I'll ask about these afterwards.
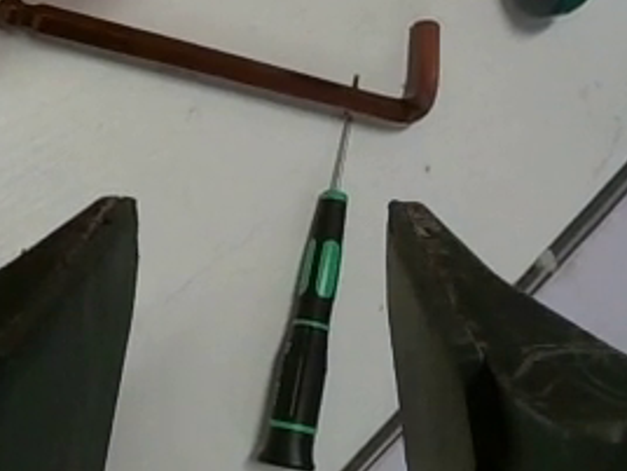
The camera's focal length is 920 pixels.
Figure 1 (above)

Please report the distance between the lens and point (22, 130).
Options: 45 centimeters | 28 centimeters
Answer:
28 centimeters
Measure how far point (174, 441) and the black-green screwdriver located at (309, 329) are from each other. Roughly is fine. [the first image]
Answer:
6 centimeters
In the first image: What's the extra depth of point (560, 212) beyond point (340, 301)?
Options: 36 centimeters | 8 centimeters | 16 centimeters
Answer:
8 centimeters
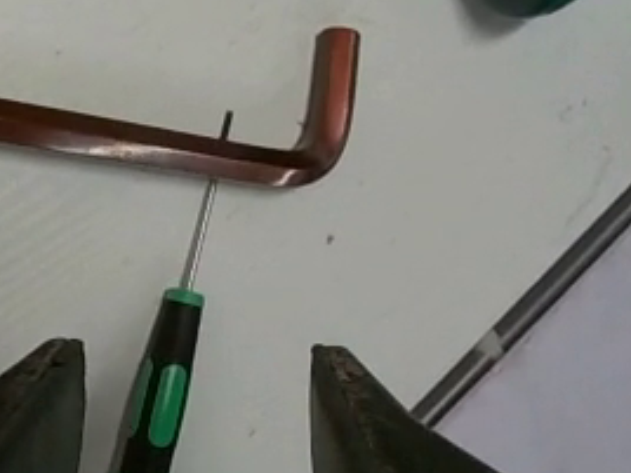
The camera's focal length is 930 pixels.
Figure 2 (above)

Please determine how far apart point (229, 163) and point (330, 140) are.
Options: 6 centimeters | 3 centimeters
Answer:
3 centimeters
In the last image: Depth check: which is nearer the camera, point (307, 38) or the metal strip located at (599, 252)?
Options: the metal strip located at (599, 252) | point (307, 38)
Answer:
point (307, 38)
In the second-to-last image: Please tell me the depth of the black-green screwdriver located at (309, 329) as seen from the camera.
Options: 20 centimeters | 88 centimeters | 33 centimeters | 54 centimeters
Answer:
33 centimeters
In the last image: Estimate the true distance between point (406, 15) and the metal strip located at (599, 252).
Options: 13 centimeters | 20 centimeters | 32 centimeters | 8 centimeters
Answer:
13 centimeters
